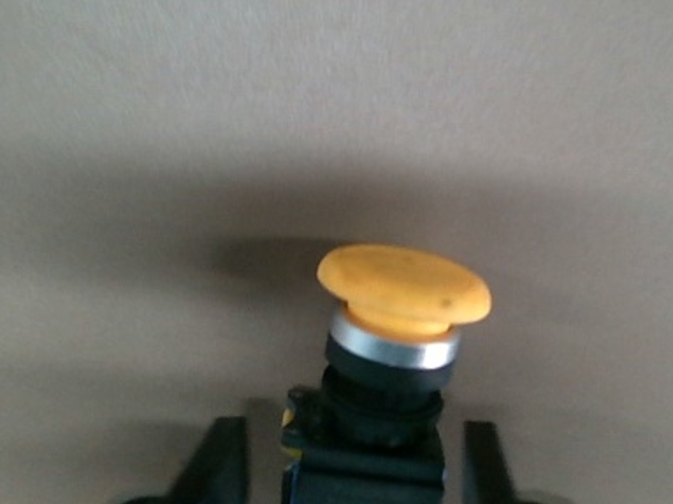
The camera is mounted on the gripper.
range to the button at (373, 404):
5.9 inches
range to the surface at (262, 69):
6.2 inches
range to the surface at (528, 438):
7.0 inches
